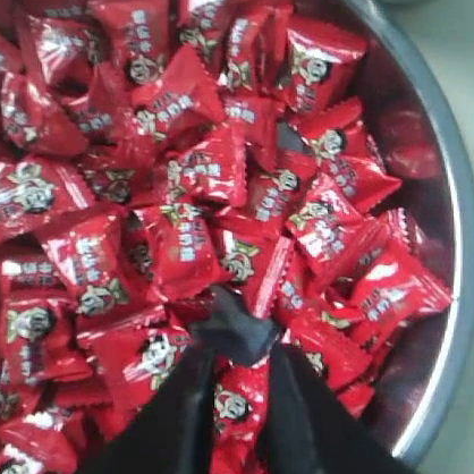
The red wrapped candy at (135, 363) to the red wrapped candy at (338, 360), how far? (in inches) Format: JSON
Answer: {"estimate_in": 2.6}
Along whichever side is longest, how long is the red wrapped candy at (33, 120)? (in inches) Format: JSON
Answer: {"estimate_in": 1.3}
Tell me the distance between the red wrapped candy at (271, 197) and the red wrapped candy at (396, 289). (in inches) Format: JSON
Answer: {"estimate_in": 2.1}
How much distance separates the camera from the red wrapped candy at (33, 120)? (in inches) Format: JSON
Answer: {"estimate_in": 7.2}
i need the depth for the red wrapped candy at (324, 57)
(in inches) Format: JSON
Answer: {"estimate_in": 7.9}
